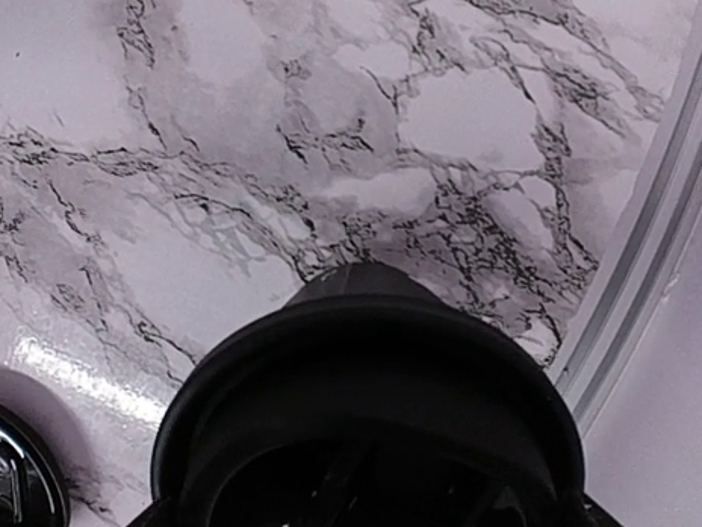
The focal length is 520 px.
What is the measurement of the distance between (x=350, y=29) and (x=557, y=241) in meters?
0.116

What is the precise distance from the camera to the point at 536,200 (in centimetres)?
19.7

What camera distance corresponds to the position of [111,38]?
0.176m

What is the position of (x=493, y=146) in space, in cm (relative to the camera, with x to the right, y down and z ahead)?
(5.5, -4.5, 19.2)

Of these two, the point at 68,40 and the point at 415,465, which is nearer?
the point at 415,465

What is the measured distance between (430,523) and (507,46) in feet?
0.557

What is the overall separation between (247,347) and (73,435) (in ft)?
0.569

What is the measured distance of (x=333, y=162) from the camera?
0.626 ft

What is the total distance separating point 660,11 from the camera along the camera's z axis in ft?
0.602

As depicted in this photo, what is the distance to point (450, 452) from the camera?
80 mm

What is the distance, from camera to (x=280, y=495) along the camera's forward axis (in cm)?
8.8

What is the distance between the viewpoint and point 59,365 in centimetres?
20.2

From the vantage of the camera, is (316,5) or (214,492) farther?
(316,5)

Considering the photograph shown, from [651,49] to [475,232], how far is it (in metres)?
0.115

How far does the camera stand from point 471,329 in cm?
9.1

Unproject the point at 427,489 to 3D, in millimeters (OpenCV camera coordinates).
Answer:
(14, 41, 88)

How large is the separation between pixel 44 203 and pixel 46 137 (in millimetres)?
27

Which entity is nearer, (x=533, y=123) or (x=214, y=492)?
(x=214, y=492)

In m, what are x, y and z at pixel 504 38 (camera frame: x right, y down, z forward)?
(0.059, -0.087, 0.184)

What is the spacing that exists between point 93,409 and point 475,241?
179 mm

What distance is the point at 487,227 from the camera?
0.198 meters
